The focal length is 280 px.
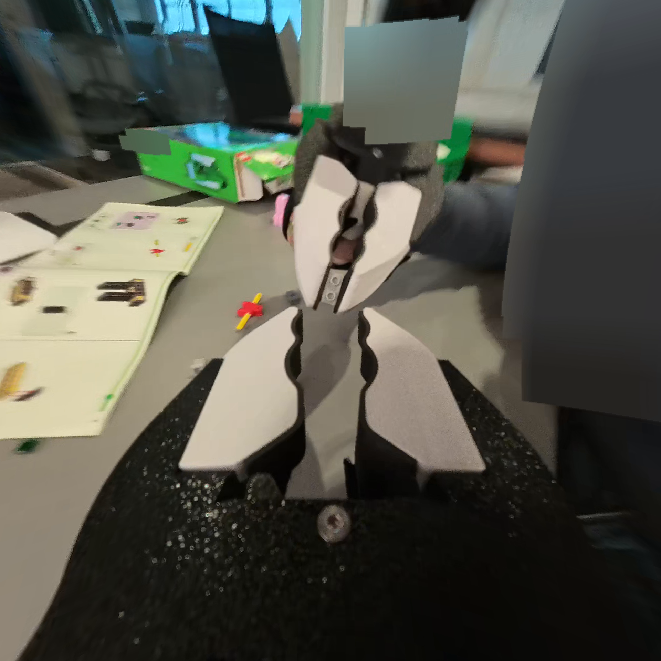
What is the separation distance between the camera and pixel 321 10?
10.320 ft

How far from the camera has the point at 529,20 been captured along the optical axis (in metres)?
2.683

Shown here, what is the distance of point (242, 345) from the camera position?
10.1 cm

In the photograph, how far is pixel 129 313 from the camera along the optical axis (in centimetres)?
25.3

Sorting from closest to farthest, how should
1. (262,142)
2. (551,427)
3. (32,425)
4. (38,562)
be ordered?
(38,562) → (32,425) → (551,427) → (262,142)

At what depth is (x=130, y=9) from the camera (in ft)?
10.031

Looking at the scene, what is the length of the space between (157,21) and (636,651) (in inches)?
204.94

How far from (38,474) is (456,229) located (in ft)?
1.253

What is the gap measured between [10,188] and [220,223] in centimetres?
310.0

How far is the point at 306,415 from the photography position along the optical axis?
20.2cm

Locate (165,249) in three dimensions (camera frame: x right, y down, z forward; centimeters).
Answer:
(-21.1, -10.4, 35.3)

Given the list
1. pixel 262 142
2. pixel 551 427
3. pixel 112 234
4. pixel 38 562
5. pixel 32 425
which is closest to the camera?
pixel 38 562

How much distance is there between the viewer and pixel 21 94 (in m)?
2.559

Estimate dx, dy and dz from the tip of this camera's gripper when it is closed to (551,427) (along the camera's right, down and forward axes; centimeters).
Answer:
(16.5, 8.1, 6.3)

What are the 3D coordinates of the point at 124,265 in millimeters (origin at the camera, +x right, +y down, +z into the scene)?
(-237, -75, 319)

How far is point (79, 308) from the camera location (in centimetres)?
25.1

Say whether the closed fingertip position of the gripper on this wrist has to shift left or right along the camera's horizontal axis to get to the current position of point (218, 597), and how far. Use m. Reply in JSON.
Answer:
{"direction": "left", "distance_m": 0.017}

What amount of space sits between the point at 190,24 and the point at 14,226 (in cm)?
490.2

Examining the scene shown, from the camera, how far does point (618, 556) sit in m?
0.182

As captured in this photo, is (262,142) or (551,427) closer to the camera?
(551,427)

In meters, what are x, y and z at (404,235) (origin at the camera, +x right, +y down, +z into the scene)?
(0.041, -0.052, 0.152)

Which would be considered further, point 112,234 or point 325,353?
point 112,234

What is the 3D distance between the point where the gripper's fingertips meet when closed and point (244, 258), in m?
0.254

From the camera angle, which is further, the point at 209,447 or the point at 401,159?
the point at 401,159

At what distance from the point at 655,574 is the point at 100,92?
4456 millimetres

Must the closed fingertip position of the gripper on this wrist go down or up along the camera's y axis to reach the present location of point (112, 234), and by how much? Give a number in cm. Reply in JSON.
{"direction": "up", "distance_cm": 12.1}
